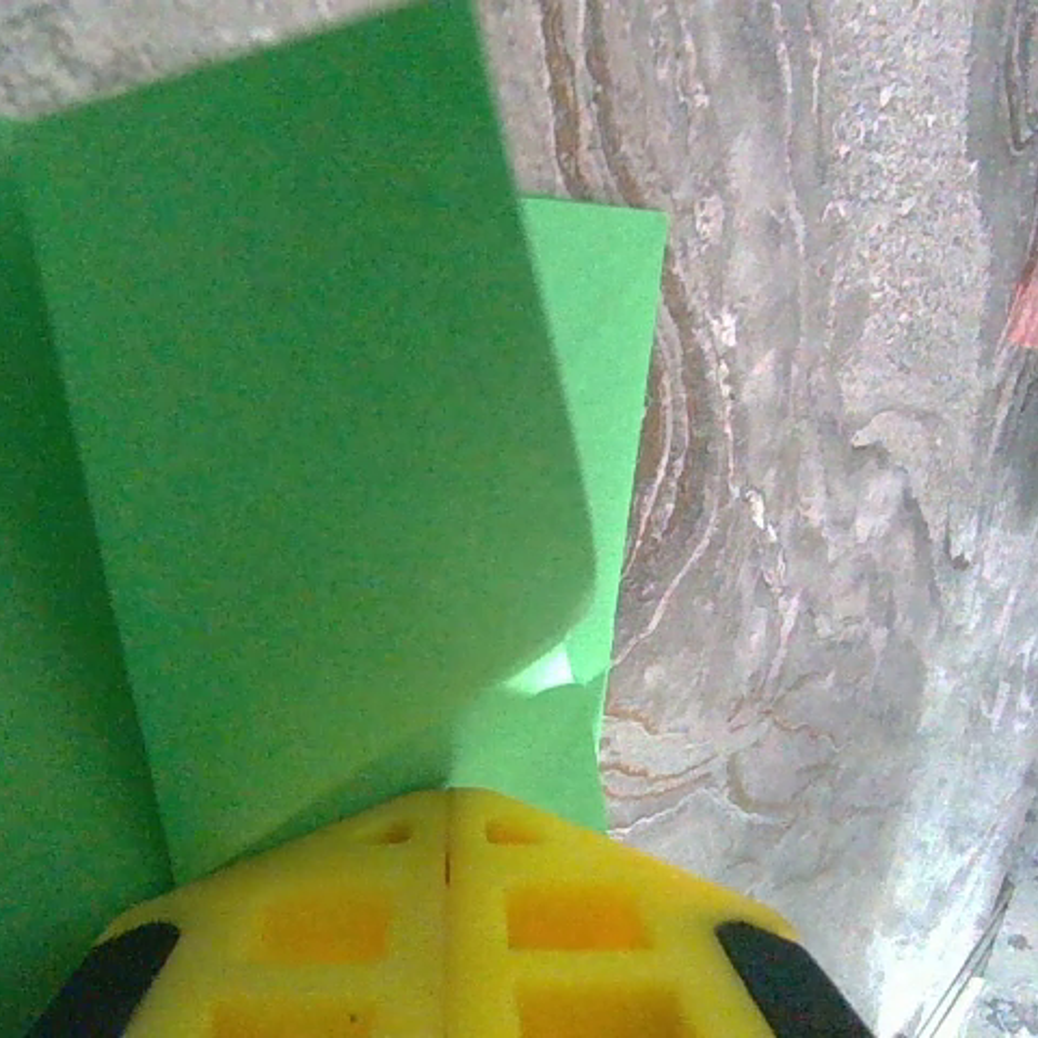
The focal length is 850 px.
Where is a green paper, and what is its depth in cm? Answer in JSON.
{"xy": [316, 401], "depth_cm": 6.3}
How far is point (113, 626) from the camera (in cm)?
6.0
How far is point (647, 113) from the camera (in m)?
0.09
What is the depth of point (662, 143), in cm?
8.9
